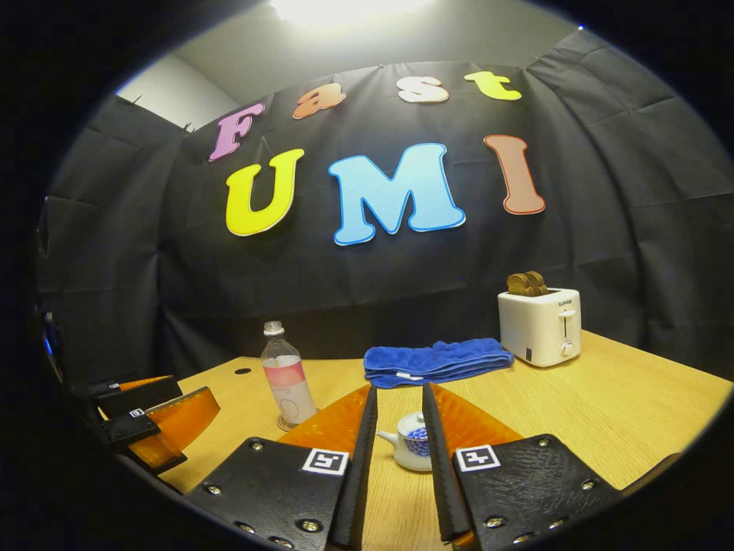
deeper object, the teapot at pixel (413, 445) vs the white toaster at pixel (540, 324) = white toaster
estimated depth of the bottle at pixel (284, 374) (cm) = 30.7
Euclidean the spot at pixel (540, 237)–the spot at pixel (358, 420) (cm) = 73.2
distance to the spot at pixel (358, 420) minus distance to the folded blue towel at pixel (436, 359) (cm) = -41.6
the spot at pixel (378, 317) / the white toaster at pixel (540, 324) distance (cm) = 41.3
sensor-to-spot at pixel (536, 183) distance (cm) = 58.2
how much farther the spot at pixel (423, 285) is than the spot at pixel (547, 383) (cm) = 32.6
